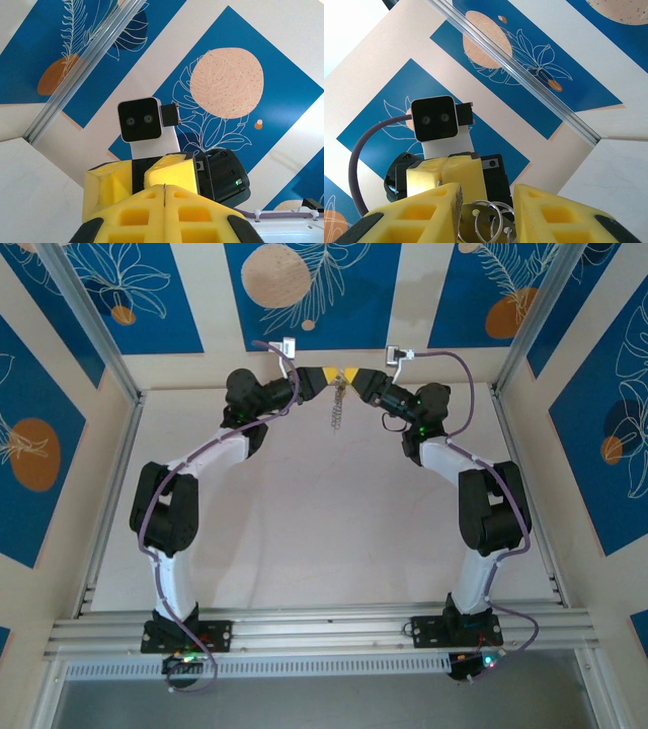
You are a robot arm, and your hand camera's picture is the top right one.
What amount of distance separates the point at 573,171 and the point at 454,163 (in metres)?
0.773

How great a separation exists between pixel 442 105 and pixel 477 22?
63.8 cm

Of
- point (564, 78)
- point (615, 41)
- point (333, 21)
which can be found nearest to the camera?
point (615, 41)

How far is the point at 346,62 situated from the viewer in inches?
30.02

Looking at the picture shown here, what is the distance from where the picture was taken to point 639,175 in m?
0.476

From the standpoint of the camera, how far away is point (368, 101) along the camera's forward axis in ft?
2.489

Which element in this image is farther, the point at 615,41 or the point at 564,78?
the point at 564,78

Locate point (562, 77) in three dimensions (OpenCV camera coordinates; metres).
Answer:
(0.242, -0.139, 0.622)

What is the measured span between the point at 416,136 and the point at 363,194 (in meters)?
0.724

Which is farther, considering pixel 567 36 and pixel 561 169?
pixel 561 169

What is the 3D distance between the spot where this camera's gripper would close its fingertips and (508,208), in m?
0.081

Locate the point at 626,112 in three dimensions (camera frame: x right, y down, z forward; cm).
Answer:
(37.9, -2.5, 52.7)

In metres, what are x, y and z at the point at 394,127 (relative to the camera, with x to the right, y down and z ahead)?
(-0.346, 0.024, 0.758)

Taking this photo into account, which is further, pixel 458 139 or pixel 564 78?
pixel 564 78

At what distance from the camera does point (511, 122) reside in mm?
783

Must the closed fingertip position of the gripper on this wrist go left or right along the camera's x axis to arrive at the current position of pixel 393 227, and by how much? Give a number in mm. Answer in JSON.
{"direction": "left", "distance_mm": 28}

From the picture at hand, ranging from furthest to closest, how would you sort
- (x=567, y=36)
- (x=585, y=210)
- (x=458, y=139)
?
(x=567, y=36)
(x=458, y=139)
(x=585, y=210)

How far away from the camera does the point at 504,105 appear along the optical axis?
0.786m

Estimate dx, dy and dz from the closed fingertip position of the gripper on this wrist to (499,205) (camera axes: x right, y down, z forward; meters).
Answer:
(0.011, 0.037, 0.073)

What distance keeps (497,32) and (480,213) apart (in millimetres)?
675

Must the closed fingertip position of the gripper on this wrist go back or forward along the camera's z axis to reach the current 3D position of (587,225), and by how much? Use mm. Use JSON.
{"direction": "back", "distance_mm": 36}

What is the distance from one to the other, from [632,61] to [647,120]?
0.191 meters

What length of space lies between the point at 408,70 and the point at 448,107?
0.666m

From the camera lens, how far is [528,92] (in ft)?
2.602

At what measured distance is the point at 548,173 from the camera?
2.555ft

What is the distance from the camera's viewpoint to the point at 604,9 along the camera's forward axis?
0.344 metres

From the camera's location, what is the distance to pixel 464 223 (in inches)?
4.56
